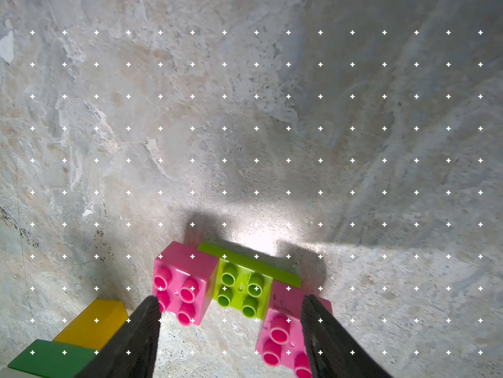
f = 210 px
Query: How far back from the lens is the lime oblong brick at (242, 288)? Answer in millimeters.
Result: about 126 mm
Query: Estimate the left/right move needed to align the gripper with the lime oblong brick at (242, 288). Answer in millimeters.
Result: 8 mm to the right
